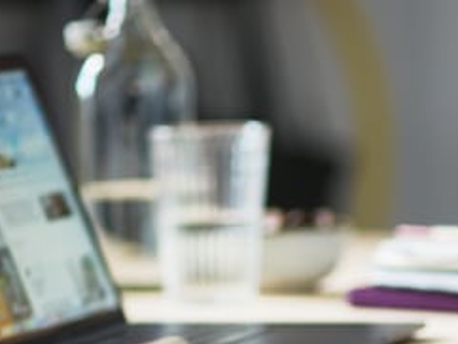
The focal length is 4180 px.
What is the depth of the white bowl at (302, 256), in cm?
344.8
